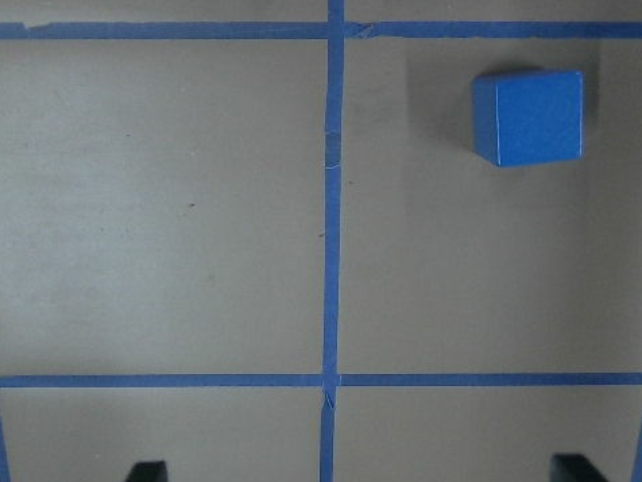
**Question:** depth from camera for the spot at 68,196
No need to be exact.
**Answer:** ~41 cm

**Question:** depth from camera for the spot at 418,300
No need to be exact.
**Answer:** ~44 cm

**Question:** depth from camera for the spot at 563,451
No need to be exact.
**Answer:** ~47 cm

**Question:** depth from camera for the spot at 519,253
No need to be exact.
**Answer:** ~43 cm

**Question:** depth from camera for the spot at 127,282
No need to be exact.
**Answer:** ~43 cm

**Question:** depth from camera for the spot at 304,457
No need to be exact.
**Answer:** ~47 cm

